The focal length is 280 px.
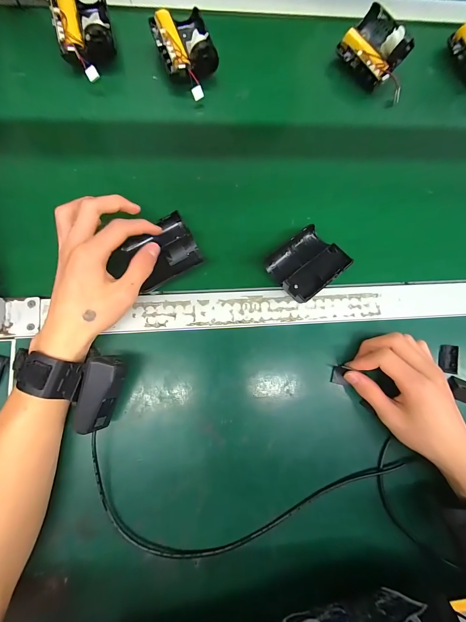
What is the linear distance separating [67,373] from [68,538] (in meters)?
0.167

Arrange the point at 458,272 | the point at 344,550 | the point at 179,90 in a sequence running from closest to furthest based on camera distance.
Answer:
the point at 344,550 → the point at 179,90 → the point at 458,272

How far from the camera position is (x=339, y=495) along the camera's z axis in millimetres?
344

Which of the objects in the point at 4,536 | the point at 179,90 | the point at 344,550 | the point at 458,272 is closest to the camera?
the point at 4,536

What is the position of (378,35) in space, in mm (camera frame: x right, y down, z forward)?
(200, -378, 374)

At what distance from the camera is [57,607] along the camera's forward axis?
0.861 feet

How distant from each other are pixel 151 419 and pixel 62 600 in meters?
0.177

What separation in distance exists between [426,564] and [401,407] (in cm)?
16.1

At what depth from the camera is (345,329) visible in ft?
1.066

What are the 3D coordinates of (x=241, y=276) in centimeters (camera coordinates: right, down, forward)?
(1.1, -4.4, 34.5)

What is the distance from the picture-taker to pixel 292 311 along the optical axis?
0.327 metres

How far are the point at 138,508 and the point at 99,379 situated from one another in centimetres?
14.3

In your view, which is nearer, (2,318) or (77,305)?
(77,305)

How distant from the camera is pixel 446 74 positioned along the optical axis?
1.364 feet

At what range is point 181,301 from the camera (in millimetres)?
319

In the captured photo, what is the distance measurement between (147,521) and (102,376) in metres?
0.158

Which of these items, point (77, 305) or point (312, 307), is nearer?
point (77, 305)

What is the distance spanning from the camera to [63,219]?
0.869 feet

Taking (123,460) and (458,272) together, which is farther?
(458,272)

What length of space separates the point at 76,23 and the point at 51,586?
611 millimetres

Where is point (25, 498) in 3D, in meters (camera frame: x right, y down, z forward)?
(-0.175, 0.157, 0.236)

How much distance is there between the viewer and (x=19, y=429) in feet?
0.777

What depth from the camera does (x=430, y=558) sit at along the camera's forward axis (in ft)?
0.945
